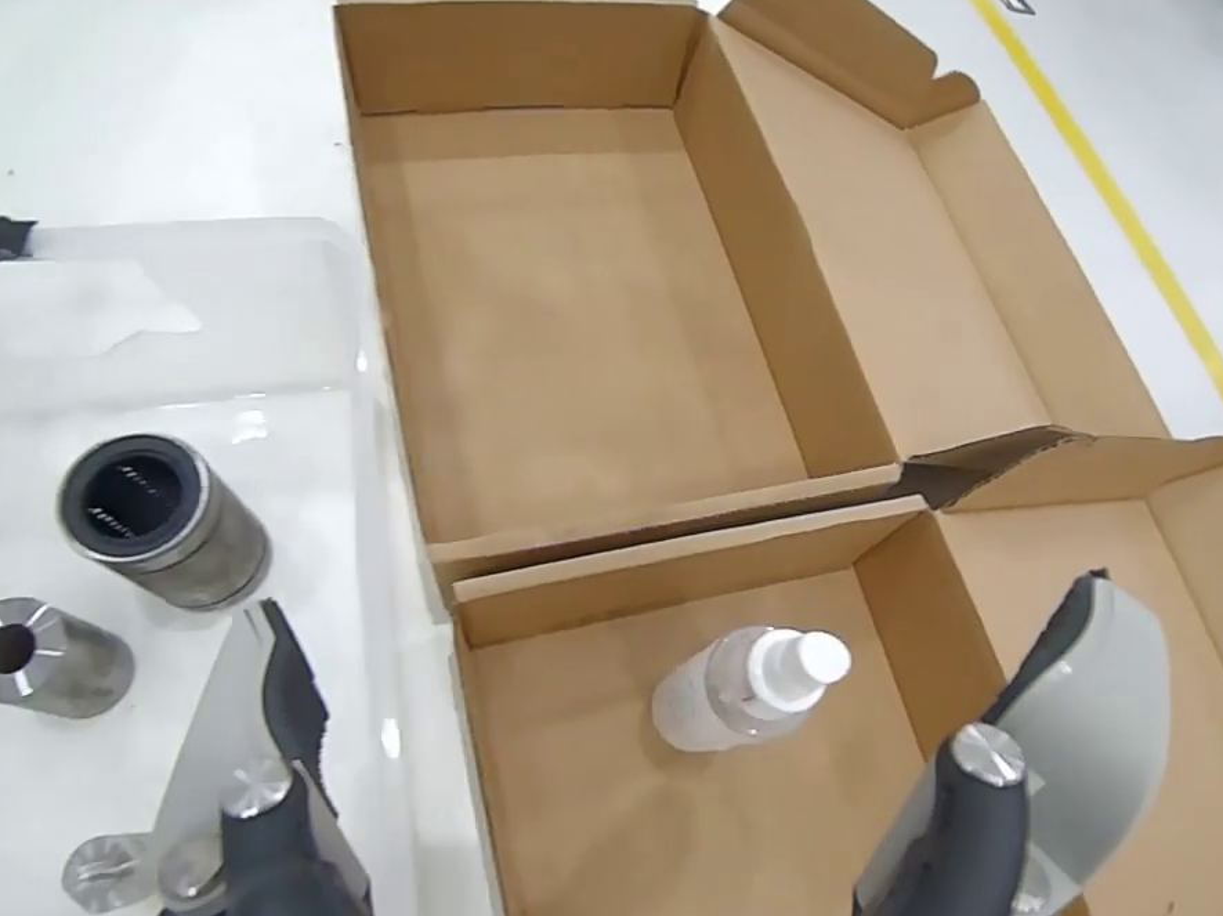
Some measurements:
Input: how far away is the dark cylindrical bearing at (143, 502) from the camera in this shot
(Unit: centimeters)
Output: I'd estimate 24.9 cm.
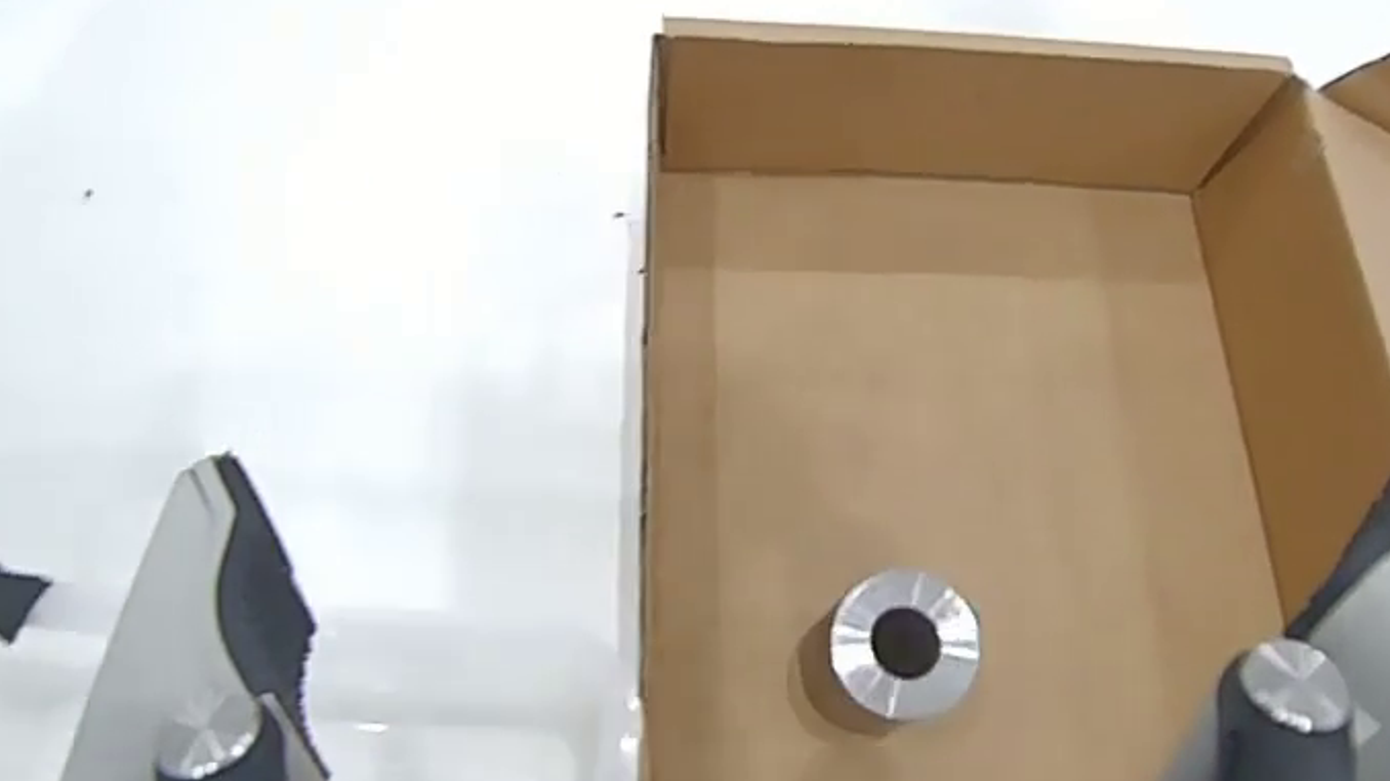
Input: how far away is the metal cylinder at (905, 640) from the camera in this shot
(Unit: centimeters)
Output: I'd estimate 24.8 cm.
